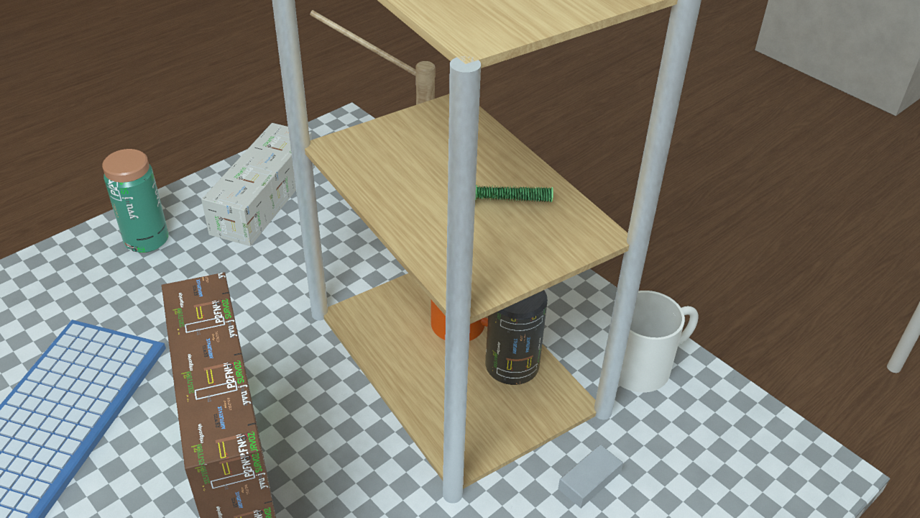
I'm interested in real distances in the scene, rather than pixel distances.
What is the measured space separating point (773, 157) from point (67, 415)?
79.67 inches

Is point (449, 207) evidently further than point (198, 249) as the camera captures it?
No

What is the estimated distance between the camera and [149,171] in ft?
3.95

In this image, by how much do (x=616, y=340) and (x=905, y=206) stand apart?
172.4 cm

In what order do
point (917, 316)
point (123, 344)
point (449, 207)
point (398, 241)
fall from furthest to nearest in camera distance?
point (917, 316), point (123, 344), point (398, 241), point (449, 207)

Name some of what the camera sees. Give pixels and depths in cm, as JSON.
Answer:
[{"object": "bolt", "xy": [515, 193], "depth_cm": 92.5}]

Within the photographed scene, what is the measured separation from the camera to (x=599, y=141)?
8.399ft

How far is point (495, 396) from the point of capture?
1087mm

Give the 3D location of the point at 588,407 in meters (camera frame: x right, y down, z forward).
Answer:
(0.150, 0.174, 1.078)

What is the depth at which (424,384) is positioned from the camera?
109.8cm

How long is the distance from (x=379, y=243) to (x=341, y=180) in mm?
337

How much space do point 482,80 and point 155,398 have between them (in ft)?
6.19

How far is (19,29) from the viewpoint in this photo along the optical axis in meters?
2.94

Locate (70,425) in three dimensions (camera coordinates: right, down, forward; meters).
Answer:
(-0.437, 0.187, 1.031)

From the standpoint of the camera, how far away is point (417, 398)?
3.551 ft

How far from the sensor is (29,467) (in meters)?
0.99

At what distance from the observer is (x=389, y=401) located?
3.535 feet

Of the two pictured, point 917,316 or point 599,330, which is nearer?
point 599,330
